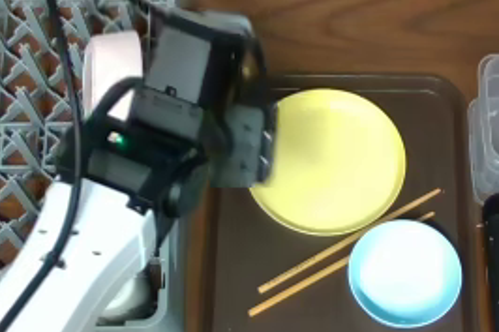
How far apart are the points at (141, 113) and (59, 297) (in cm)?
16.1
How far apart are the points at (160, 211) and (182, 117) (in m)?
0.077
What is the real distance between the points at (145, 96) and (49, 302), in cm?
17.2
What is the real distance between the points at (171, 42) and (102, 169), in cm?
10.3
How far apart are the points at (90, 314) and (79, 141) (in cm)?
10.9
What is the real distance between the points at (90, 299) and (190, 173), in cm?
10.4
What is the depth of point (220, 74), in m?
0.581
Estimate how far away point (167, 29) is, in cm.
55.6
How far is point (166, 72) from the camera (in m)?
0.563
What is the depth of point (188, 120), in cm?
56.8
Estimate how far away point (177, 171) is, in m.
0.530
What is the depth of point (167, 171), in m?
0.520
